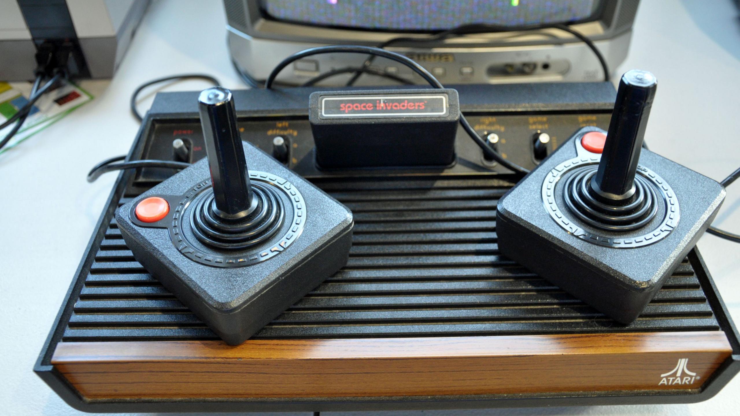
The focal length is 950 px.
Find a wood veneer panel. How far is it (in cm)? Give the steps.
Pixel: (394, 367)
Opposite edges: (57, 367), (730, 351)
Size in pixels = sqrt((730 - 57)**2 + (367 - 351)**2) = 673 px
Actual size ~ 33.1 cm
Distance = focal length * actual size / size in pixels = 950 * 33.1 / 673 = 46.7 cm
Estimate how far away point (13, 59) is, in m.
0.68
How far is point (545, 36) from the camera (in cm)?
63.6
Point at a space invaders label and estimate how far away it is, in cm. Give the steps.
Pixel: (384, 106)
Opposite edges: (320, 106), (448, 105)
Size in pixels = sqrt((448 - 320)**2 + (106 - 105)**2) = 128 px
Actual size ~ 7.0 cm
Distance = focal length * actual size / size in pixels = 950 * 7.0 / 128 = 52.0 cm
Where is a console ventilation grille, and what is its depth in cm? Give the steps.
Pixel: (387, 279)
Opposite edges: (81, 292), (693, 275)
Size in pixels = sqrt((693 - 81)**2 + (292 - 275)**2) = 612 px
Actual size ~ 31.5 cm
Distance = focal length * actual size / size in pixels = 950 * 31.5 / 612 = 48.9 cm
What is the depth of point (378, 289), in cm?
49.2
